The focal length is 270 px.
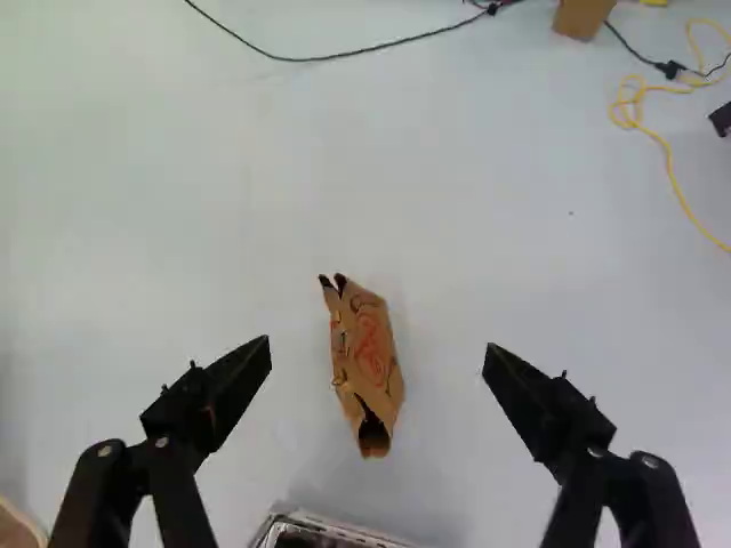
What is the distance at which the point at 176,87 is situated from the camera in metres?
1.112

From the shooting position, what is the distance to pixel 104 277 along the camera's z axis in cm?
88.5

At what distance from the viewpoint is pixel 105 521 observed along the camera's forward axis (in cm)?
8.1

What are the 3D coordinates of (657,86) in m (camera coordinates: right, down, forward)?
(1.261, -0.889, 1.145)

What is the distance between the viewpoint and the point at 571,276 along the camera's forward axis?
0.905 m

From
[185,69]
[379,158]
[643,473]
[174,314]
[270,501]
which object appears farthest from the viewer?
[185,69]

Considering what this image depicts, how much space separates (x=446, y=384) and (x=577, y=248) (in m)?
0.659

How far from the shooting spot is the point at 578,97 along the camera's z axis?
1114mm

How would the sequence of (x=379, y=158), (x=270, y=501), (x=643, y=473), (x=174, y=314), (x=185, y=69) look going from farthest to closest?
1. (x=185, y=69)
2. (x=379, y=158)
3. (x=174, y=314)
4. (x=270, y=501)
5. (x=643, y=473)

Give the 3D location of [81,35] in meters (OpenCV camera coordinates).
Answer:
(-1.406, -1.202, 1.210)

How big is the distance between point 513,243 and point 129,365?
1286mm

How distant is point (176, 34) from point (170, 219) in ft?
3.190

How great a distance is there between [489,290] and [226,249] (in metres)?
0.886

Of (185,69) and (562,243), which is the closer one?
(562,243)

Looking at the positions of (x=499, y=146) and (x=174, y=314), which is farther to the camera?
(x=499, y=146)

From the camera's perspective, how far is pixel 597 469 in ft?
0.325

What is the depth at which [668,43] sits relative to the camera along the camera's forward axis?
1224mm

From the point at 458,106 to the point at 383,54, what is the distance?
0.420 meters

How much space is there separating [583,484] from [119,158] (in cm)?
150.0

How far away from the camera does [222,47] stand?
3.865 ft

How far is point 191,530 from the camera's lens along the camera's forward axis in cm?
7.7

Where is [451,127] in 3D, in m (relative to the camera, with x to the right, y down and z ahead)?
(0.303, -0.622, 1.062)

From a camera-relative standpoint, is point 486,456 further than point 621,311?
No
